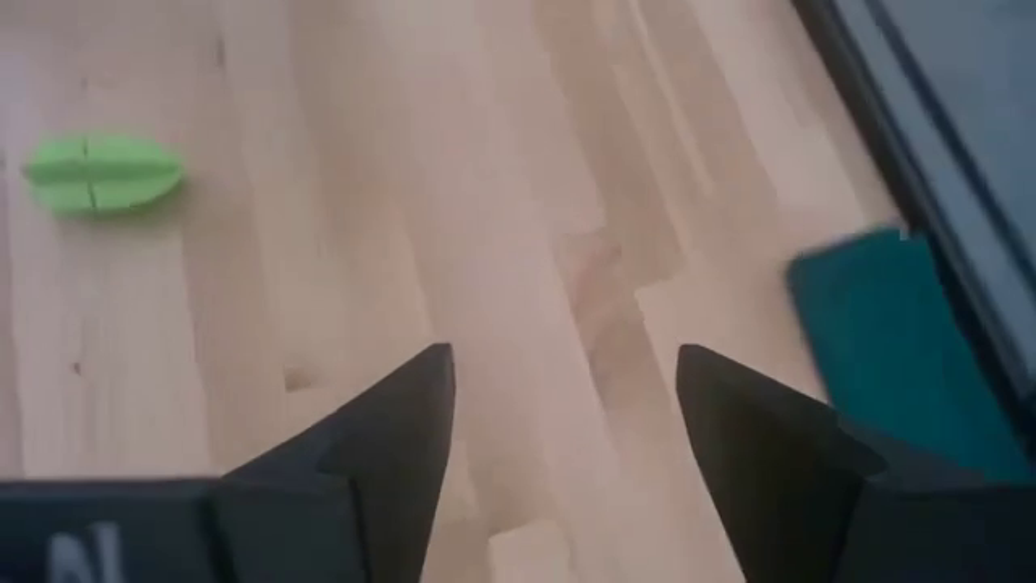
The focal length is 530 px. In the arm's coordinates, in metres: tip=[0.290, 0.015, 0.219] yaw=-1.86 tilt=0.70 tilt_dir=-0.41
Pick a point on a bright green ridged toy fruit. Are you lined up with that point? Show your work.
Bright green ridged toy fruit: at (94, 175)
Spot straight below the gripper: (496, 444)
Error right in the image ≈ -0.240 m
Error up in the image ≈ 0.146 m
Image right, in the arm's axes = (cos(yaw), sin(yaw)) = (cos(-1.86), sin(-1.86)) = (-0.285, -0.958)
Image up, in the arm's axes = (-sin(yaw), cos(yaw)) = (0.958, -0.285)
Move = error right × image right + error up × image up = -0.240 × (-0.285, -0.958) + 0.146 × (0.958, -0.285) = (0.208, 0.188) m
Goal = tip + move = (0.290, 0.015) + (0.208, 0.188) = (0.498, 0.203) m
Distance to move = √(0.208² + 0.188²) = 0.280 m
Lined up (within 0.02 m)? 0.280 ≥ 0.02, so no
